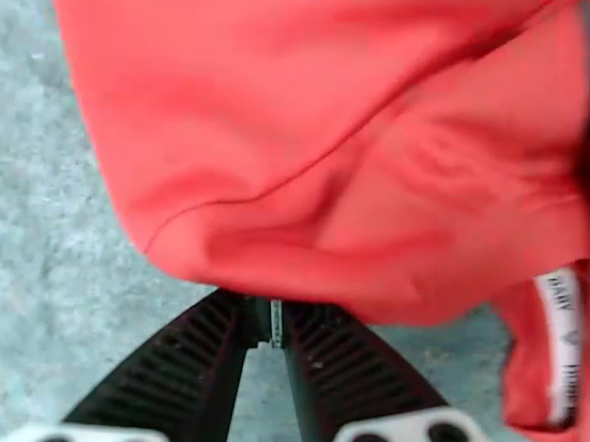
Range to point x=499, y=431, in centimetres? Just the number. 16.0
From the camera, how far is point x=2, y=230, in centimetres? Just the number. 13.3
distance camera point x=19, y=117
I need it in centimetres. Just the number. 12.6
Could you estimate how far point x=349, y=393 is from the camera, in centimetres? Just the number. 8.7
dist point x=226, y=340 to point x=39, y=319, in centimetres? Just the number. 7.0
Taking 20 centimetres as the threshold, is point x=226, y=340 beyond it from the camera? No.
